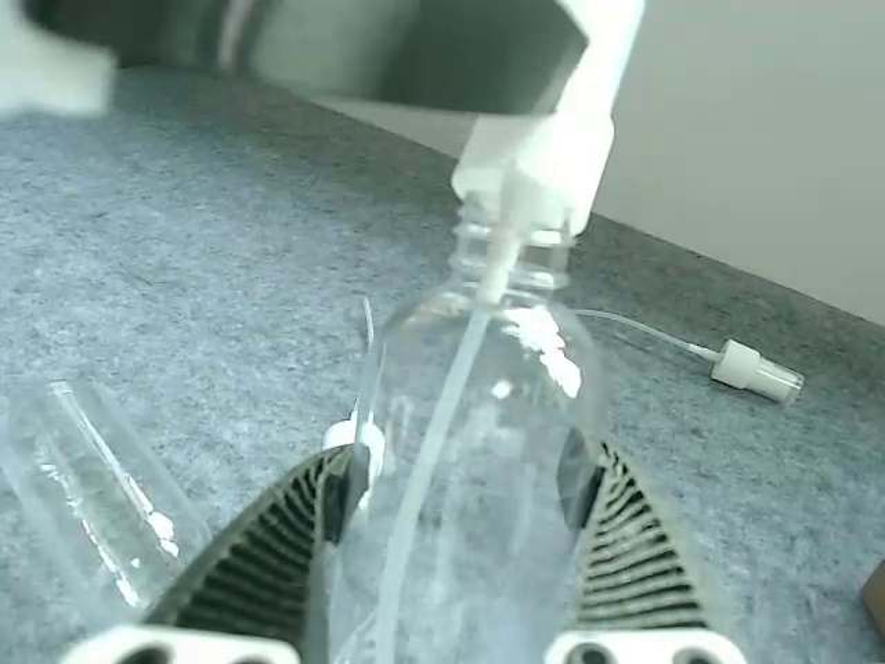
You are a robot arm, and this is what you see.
The small white cap at <741, 367> has a width of 0.7 inches.
Measured end to end, the small white cap at <741, 367> is approximately 1.7 inches.
The bottle at <108, 512> sits 9.2 inches from the camera.
The distance from the small white cap at <741, 367> to the bottle at <108, 512> is 11.7 inches.
